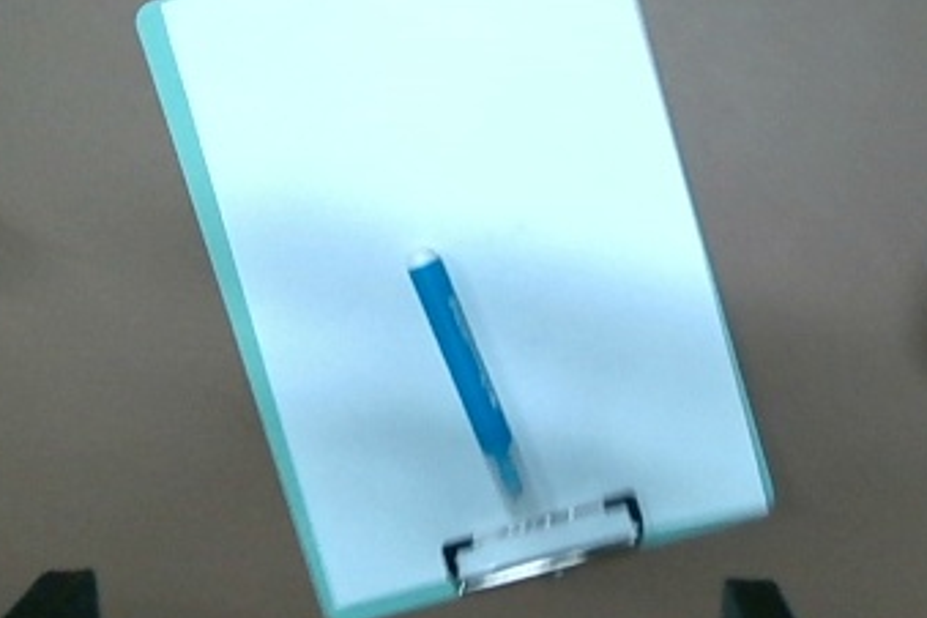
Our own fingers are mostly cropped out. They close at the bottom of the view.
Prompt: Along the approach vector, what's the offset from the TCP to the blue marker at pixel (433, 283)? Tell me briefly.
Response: About 32.1 centimetres along the axis.

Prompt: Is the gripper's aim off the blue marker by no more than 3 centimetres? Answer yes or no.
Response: yes

